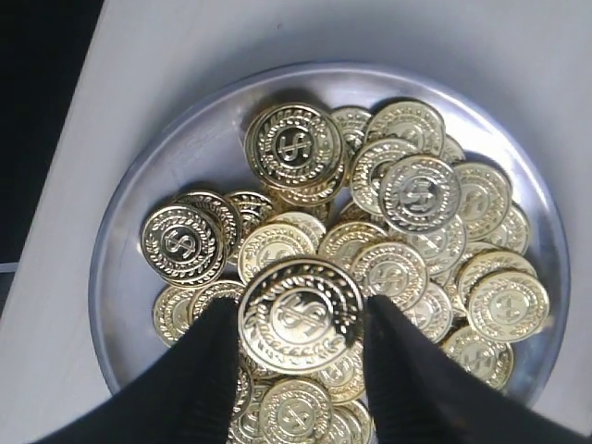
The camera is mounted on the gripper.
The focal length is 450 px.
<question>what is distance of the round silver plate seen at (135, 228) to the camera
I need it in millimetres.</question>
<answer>193 millimetres</answer>
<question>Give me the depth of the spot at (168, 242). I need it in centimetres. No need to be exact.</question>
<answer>19 centimetres</answer>
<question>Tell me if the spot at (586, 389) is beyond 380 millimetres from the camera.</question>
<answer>No</answer>
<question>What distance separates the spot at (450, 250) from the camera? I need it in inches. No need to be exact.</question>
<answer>8 inches</answer>
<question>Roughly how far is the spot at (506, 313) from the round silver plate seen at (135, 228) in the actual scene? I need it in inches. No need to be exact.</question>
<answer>6 inches</answer>
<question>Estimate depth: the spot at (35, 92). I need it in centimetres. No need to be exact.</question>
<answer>19 centimetres</answer>
